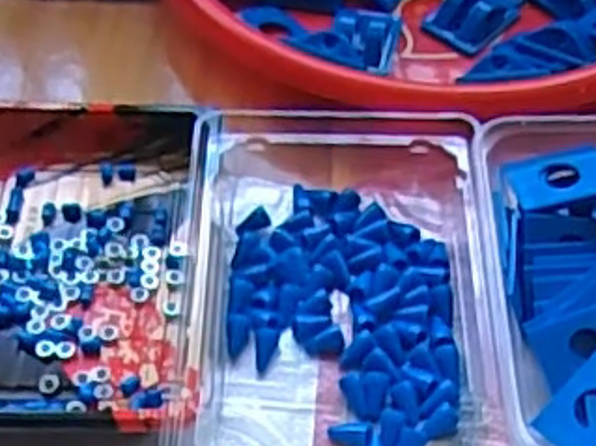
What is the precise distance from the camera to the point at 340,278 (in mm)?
436

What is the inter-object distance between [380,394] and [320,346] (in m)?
0.04

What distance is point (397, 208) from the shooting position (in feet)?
1.53

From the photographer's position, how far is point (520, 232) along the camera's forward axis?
42.6 cm

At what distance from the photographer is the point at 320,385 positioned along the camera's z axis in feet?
1.35

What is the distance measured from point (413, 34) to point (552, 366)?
0.21 metres

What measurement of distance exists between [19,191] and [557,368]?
24.3 cm

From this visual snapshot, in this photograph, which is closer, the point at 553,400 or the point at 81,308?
the point at 553,400

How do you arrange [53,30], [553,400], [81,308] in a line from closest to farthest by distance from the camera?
[553,400] < [81,308] < [53,30]

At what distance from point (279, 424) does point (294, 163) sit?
0.14 m

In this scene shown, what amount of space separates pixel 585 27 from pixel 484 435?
23.6 cm

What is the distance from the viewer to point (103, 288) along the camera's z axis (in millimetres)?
440

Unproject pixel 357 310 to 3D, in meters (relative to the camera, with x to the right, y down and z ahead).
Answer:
(0.024, 0.035, 0.425)

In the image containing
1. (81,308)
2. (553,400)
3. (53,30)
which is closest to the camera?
(553,400)

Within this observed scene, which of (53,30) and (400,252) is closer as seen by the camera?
(400,252)

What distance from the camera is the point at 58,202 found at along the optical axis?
0.47 m

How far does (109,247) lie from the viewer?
1.487ft

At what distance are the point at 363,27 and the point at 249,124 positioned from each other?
0.08m

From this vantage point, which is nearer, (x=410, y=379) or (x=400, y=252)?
(x=410, y=379)

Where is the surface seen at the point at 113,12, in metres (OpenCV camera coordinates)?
(-0.096, -0.110, 0.568)

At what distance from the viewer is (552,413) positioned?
1.267ft

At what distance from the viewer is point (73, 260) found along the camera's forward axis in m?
0.45

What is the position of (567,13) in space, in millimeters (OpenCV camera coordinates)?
(140, -109, 546)
